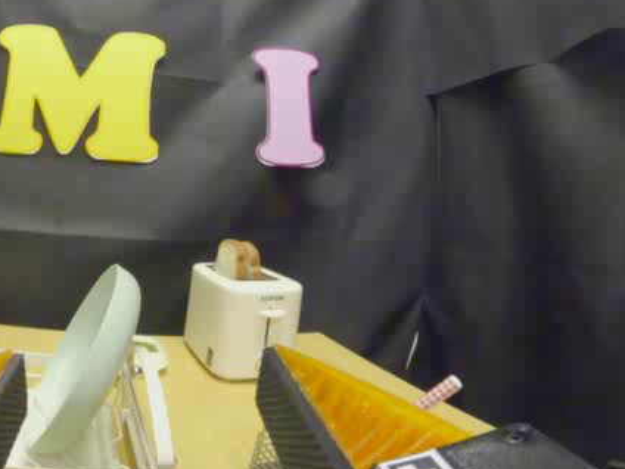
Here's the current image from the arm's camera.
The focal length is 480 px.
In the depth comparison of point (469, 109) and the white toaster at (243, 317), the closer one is the white toaster at (243, 317).
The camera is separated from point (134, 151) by 82.6 centimetres.
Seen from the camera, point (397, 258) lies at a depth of 110.4 centimetres.
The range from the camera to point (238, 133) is 91.7 centimetres.
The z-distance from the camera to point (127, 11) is 77.9 centimetres.
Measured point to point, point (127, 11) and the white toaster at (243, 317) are 69.4 centimetres apart.
